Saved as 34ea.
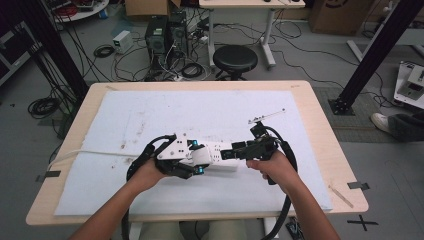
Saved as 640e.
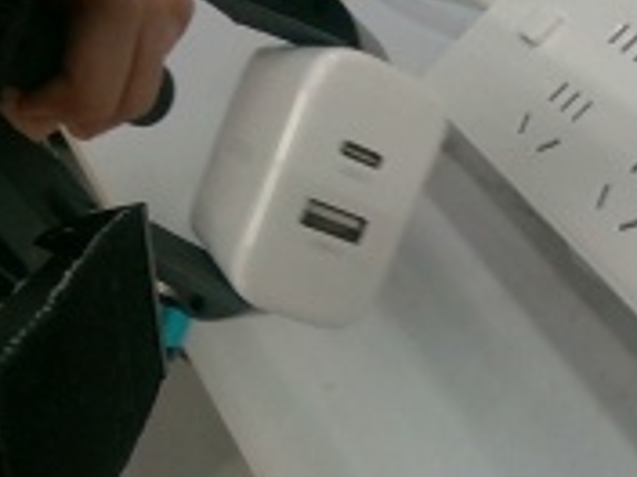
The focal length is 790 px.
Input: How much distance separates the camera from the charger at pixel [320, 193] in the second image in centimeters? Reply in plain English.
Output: The estimated depth of the charger at pixel [320, 193] in the second image from the camera is 13.9cm.
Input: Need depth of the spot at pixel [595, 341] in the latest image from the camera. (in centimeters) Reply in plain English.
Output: From the lens, the spot at pixel [595, 341] in the latest image is about 23.2cm away.
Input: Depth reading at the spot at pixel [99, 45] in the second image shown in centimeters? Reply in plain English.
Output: The depth of the spot at pixel [99, 45] in the second image shown is 21.9cm.
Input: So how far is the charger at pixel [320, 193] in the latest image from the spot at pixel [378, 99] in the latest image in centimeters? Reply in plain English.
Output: distance from the charger at pixel [320, 193] in the latest image to the spot at pixel [378, 99] in the latest image is roughly 1.9cm
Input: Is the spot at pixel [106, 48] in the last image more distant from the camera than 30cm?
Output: nope
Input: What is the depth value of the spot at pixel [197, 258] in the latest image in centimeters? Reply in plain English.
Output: The distance from the camera to the spot at pixel [197, 258] in the latest image comes out to 15.9cm.
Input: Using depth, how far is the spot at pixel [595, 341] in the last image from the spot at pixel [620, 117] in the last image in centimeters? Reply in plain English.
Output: The 3D distance between the spot at pixel [595, 341] in the last image and the spot at pixel [620, 117] in the last image comes to 6.7cm.
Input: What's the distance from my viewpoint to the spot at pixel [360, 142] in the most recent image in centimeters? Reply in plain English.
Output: Looking through the camera, the spot at pixel [360, 142] in the most recent image is about 13.9cm away.
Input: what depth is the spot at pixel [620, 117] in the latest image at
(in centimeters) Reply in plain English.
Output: The range from the camera to the spot at pixel [620, 117] in the latest image is 22.7cm.
